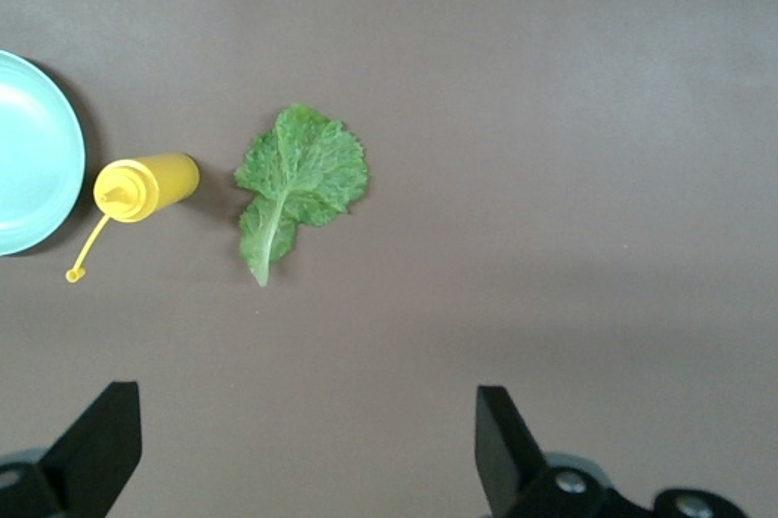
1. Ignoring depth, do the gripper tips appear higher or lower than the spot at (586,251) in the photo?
lower
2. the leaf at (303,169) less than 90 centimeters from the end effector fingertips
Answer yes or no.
yes
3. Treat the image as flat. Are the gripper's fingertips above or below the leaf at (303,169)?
below
